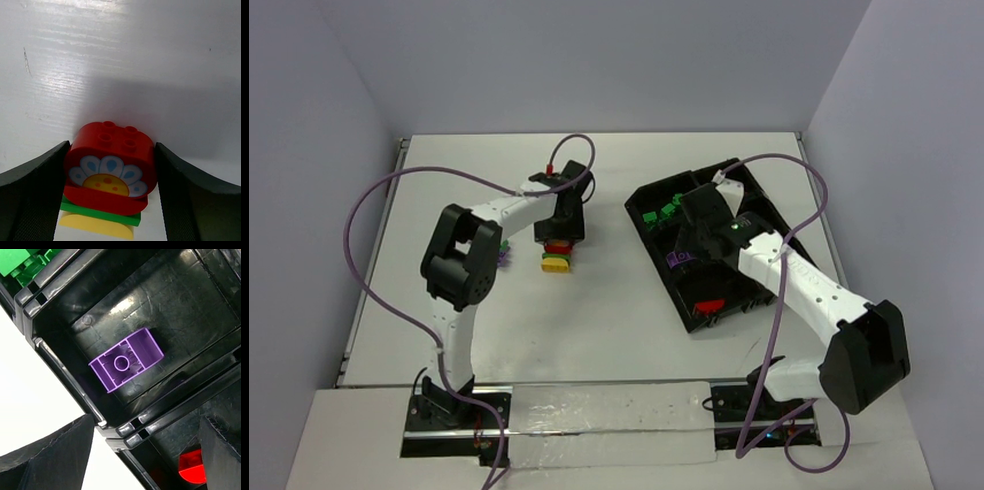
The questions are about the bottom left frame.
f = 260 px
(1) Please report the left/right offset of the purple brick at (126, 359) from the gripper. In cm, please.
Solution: Around 1.9 centimeters left.
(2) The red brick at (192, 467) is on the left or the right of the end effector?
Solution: Going by the photo, right.
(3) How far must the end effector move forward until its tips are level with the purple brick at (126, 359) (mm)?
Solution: About 80 millimeters along the axis.
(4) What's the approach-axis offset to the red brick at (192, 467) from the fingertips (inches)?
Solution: 0.8 inches forward.
